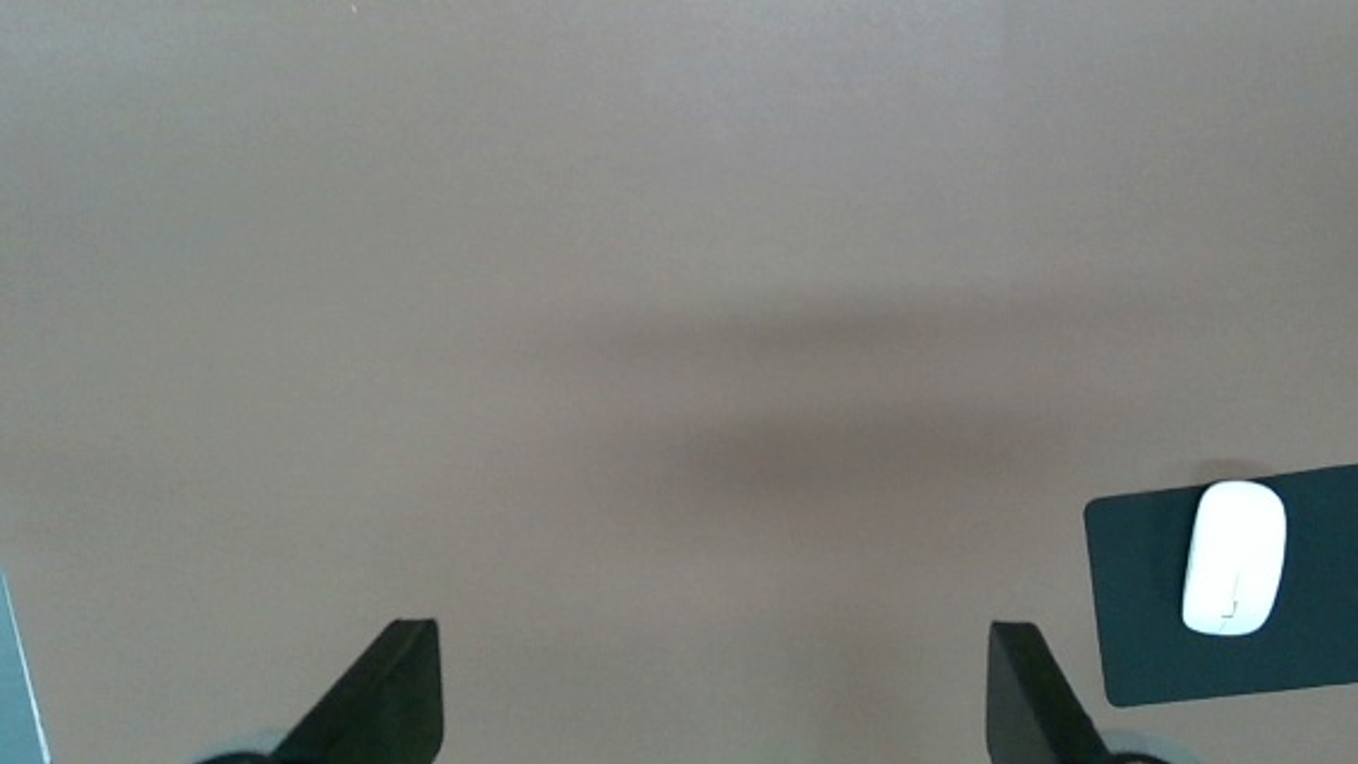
The mouse is approximately six centimetres in width.
